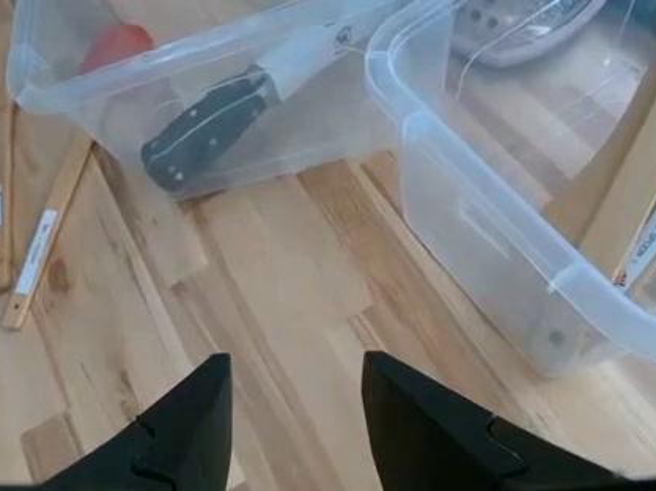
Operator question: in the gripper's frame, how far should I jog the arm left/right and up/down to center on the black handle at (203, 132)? The gripper should go 4.4 cm left and 3.1 cm up.
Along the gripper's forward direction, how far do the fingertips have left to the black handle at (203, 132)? 24.6 cm in the pointing direction.
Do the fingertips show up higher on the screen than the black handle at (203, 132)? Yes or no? No.
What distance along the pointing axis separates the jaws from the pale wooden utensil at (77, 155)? It's 35.5 cm.
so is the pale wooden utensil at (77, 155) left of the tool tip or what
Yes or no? Yes
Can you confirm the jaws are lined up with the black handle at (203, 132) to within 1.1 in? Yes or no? No
